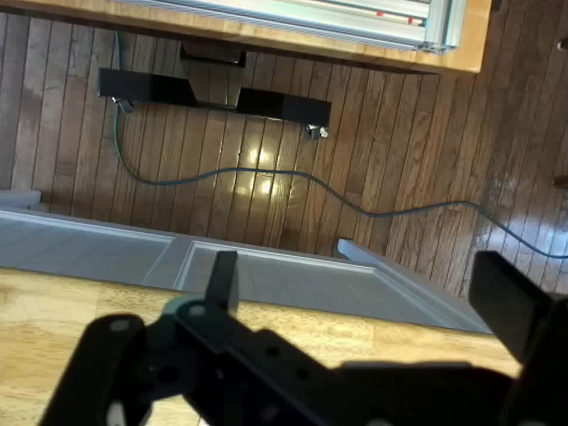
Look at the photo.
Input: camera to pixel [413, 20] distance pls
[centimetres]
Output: Estimated at 45.2 centimetres.
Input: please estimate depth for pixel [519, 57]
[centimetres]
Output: Roughly 146.8 centimetres from the viewpoint.
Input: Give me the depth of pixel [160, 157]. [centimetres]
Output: 132.3 centimetres, roughly.
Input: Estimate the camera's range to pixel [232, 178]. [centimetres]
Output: Approximately 136.9 centimetres.
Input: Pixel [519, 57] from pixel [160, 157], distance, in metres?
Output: Best guess: 1.221 metres.
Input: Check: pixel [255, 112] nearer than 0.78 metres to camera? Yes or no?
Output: No
